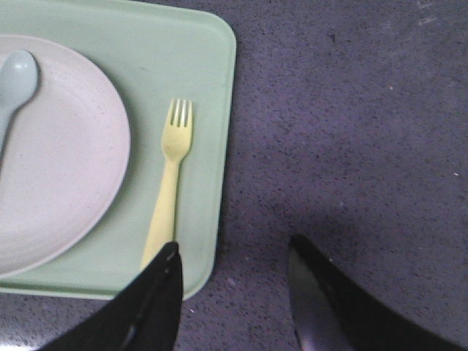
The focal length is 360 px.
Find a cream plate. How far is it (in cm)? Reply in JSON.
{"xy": [63, 166], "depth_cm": 30.3}
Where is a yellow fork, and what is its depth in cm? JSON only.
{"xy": [176, 142], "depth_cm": 31.7}
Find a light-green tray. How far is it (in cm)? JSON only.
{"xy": [159, 54], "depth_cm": 34.3}
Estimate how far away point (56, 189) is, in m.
0.297
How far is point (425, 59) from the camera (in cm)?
38.4
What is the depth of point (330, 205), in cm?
32.4
